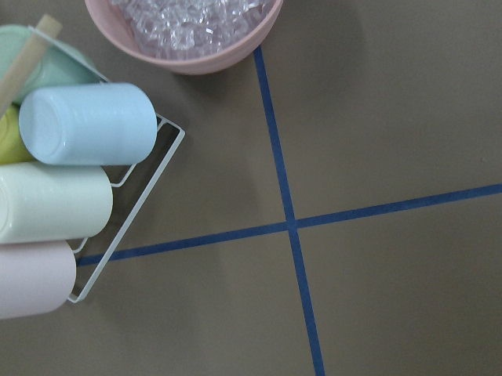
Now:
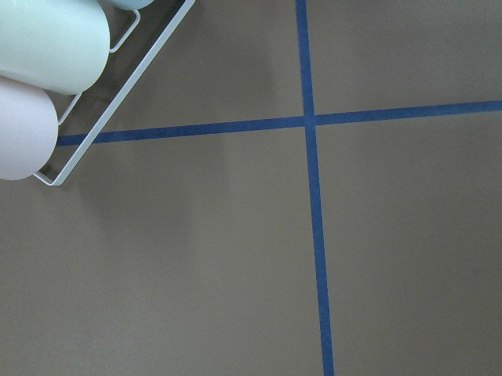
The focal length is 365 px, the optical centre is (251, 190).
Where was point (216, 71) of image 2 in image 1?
[207, 190]
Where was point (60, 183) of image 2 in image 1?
[83, 298]
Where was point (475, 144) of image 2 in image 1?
[445, 232]
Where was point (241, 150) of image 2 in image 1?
[235, 256]
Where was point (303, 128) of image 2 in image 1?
[286, 232]
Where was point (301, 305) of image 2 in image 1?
out of view
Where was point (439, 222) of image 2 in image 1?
[421, 307]
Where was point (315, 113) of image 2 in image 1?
[296, 217]
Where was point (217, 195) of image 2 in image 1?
[217, 298]
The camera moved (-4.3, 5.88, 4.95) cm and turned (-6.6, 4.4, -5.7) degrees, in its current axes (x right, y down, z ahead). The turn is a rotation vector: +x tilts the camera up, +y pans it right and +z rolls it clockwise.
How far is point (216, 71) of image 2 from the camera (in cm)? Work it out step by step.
Match in image 1: (207, 190)
Lens distortion: small
With the camera's turn undone = (207, 190) rotated by (6.6, -4.4, 5.7) degrees = (180, 142)
Disparity in y = 142 − 71 = 71 px
Pixels from centre = 142 − 190 = -48 px
Depth = (focal length × move down − pixels from centre × move ahead) / disparity = (365 × 5.88 − (-48) × 4.95) / 71 = (2146.2 − (-237.6)) / 71 = 2383.8 / 71 = 33.6 cm
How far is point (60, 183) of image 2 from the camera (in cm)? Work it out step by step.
Match in image 1: (83, 298)
Lens distortion: small
With the camera's turn undone = (83, 298) rotated by (6.6, -4.4, 5.7) degrees = (44, 238)
Disparity in y = 238 − 183 = 55 px
Pixels from centre = 238 − 190 = 48 px
Depth = (focal length × move down − pixels from centre × move ahead) / disparity = (365 × 5.88 − 48 × 4.95) / 55 = (2146.2 − 237.6) / 55 = 1908.6 / 55 = 34.7 cm
